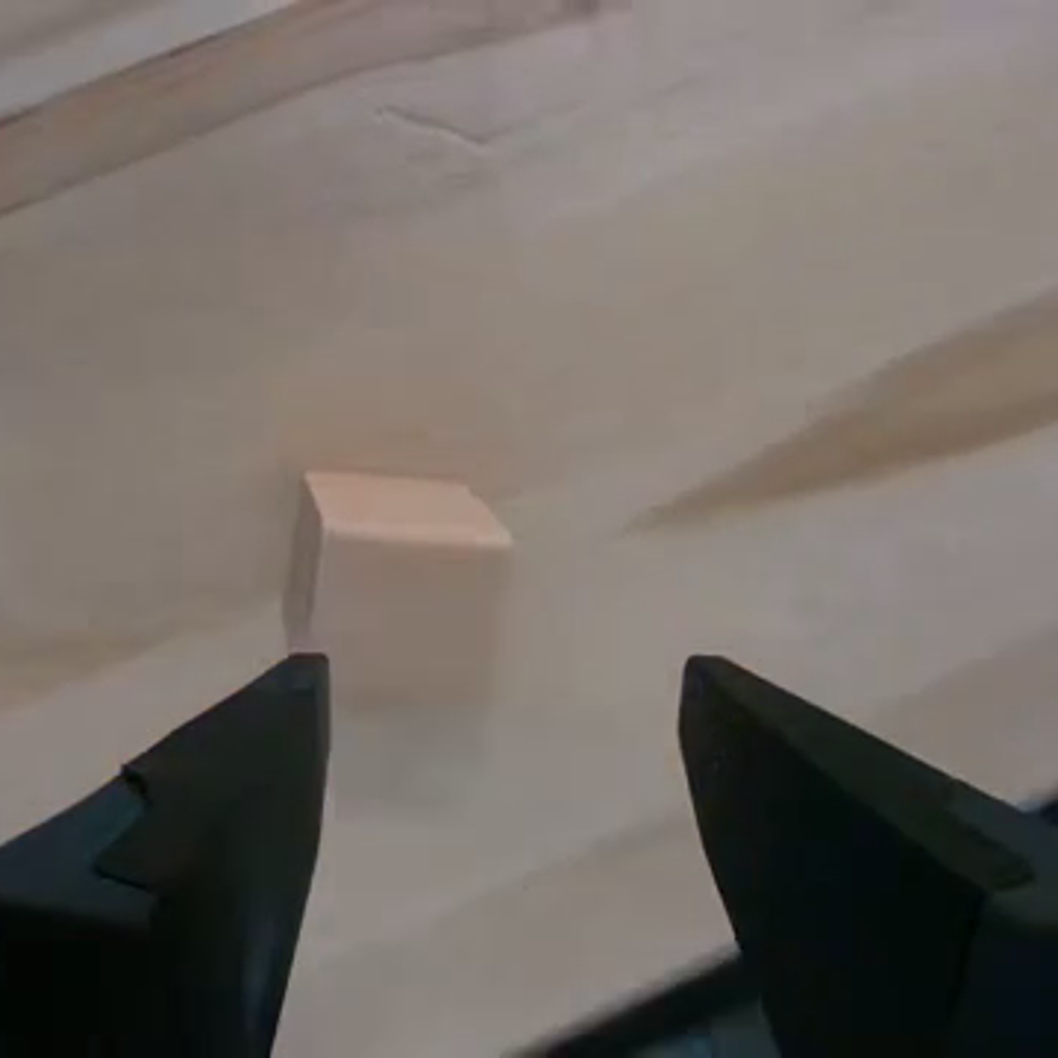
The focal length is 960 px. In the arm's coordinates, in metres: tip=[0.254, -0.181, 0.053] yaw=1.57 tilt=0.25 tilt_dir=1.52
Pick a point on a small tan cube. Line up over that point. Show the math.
Small tan cube: at (404, 574)
Spot straight below the gripper: (440, 579)
Error right in the image ≈ -0.006 m
Error up in the image ≈ 0.001 m
Image right, in the arm's axes = (cos(yaw), sin(yaw)) = (cos(1.57), sin(1.57)) = (0.001, 1.000)
Image up, in the arm's axes = (-sin(yaw), cos(yaw)) = (-1.000, 0.001)
Move = error right * image right + error up * image up = -0.006 * (0.001, 1.000) + 0.001 * (-1.000, 0.001) = (-0.001, -0.006) m
New position = tip + move = (0.254, -0.181) + (-0.001, -0.006) = (0.253, -0.187) m
Length of the move = sqrt((-0.001)^2 + (-0.006)^2) = 0.006 m
Lined up already (within 0.02 m)? 0.006 < 0.02, so yes
